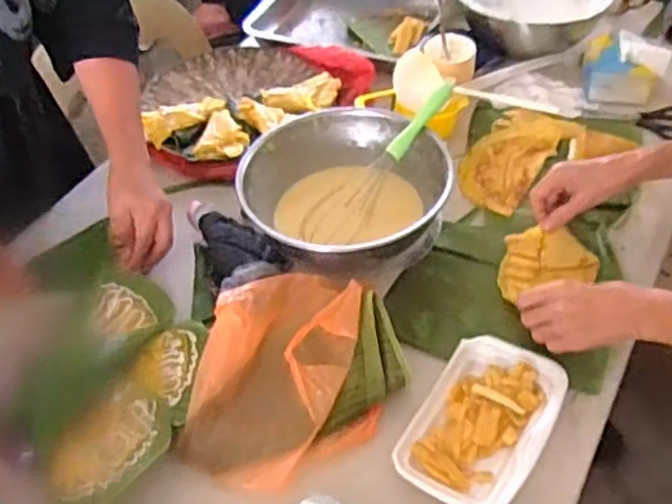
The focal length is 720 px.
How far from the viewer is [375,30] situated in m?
1.233

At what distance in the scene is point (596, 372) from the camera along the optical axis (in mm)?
720

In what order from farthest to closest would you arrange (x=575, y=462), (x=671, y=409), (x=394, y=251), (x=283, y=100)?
(x=671, y=409) → (x=283, y=100) → (x=394, y=251) → (x=575, y=462)

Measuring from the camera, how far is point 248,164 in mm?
883

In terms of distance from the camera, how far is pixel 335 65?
113.6 centimetres

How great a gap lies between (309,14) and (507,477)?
929 mm

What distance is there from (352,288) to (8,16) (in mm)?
479

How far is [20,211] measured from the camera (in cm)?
94.4

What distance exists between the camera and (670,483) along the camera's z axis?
1.385m

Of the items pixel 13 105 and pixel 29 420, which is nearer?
pixel 29 420

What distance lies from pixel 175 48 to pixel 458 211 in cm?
77.9

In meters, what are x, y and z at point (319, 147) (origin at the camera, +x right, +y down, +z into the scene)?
(-0.021, -0.134, 0.939)

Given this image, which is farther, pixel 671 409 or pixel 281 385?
pixel 671 409

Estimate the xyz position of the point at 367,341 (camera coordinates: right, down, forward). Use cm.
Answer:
(3.2, 9.1, 73.0)

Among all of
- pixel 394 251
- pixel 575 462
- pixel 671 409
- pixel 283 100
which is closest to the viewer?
pixel 575 462

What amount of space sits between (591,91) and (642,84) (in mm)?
70

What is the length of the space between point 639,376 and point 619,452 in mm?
157

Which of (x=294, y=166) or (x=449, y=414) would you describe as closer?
(x=449, y=414)

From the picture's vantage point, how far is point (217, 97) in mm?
1131

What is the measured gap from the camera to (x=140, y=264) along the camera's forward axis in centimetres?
85.8

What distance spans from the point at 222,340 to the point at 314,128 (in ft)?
1.124

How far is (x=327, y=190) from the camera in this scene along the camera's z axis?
917 millimetres

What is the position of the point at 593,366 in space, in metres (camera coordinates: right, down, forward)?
(0.259, 0.115, 0.719)
